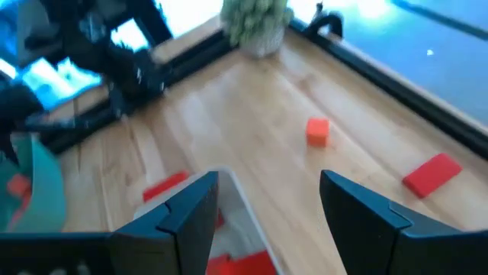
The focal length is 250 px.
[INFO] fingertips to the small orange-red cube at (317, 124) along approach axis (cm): 25
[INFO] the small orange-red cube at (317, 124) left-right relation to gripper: right
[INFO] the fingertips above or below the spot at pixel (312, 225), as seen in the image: above
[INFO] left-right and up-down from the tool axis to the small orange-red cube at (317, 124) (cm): 9 right, 5 down
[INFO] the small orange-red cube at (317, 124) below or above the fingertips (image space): above
